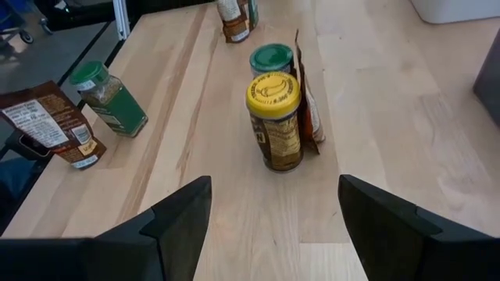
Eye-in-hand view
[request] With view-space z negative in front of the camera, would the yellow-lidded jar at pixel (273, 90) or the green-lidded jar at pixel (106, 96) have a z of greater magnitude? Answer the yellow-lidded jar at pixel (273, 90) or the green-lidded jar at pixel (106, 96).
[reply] the green-lidded jar
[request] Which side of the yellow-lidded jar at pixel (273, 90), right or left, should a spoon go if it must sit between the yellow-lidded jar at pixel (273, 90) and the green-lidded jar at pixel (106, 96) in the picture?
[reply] left
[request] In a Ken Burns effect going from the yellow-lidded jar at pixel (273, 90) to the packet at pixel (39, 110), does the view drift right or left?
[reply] left
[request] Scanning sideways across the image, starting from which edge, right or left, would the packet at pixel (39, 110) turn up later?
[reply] right
